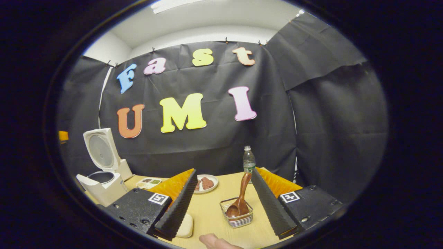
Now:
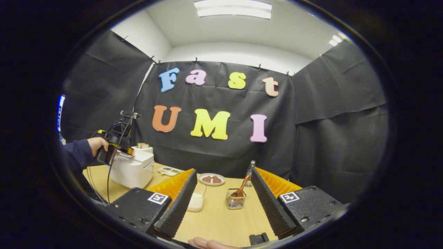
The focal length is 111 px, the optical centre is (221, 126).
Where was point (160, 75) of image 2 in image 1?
[117, 77]
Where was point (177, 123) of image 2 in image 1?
[143, 123]
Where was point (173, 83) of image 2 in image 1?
[132, 80]
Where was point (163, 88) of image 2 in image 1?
[122, 89]
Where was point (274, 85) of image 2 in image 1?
[248, 54]
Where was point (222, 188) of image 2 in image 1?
[216, 194]
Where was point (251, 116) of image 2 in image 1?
[229, 91]
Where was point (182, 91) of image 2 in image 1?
[142, 85]
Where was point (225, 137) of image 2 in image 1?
[203, 123]
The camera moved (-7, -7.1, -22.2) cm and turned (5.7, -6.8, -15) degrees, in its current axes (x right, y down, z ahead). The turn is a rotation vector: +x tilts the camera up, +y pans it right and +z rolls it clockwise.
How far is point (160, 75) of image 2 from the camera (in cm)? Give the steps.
Same point in image 1: (117, 77)
Lens distortion: too large to triangulate
Depth ≈ 104.5 cm
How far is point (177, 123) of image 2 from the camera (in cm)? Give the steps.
Same point in image 1: (143, 123)
Lens distortion: too large to triangulate
Depth ≈ 100.5 cm
